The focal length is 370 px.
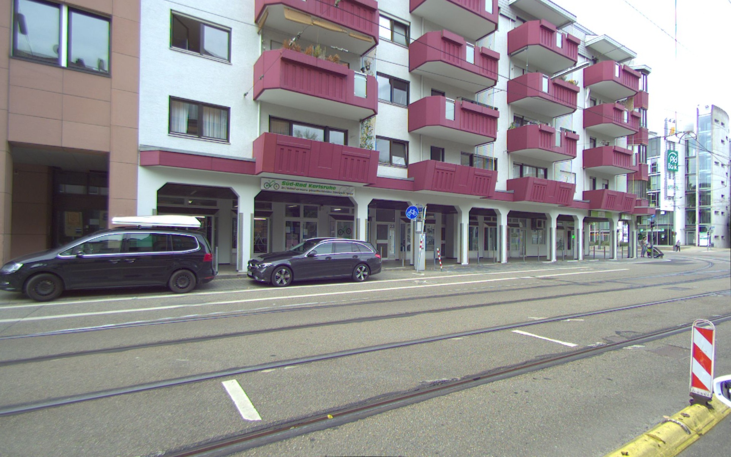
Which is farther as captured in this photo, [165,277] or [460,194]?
[460,194]

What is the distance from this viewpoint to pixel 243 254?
539 inches

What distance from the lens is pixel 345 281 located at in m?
12.5

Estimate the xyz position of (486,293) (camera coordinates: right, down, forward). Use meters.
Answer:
(3.05, 1.54, 9.64)

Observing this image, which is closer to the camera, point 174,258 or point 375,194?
point 174,258

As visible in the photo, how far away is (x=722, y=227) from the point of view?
7536cm

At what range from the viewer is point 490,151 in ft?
63.6

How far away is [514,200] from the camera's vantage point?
73.3 feet

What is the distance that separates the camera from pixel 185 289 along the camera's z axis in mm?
10325

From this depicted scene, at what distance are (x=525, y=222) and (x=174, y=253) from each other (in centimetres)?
2608

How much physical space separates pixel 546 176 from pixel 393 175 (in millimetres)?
12712

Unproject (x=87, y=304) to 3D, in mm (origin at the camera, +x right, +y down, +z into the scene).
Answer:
(-5924, 1490, 7913)

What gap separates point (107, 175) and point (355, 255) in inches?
317

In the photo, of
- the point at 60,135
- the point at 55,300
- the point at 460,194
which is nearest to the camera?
the point at 55,300

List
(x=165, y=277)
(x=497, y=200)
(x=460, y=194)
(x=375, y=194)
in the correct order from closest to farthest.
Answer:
(x=165, y=277)
(x=375, y=194)
(x=460, y=194)
(x=497, y=200)

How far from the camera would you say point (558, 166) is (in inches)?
977

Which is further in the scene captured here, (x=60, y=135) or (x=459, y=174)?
(x=459, y=174)

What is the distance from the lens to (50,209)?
14596mm

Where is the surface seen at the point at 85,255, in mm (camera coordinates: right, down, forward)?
(-6923, 566, 9193)

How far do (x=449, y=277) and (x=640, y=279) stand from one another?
673 centimetres

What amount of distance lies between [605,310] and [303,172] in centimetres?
1005

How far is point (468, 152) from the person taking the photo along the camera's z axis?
2033 cm

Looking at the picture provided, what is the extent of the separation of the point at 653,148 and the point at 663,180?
6.35m
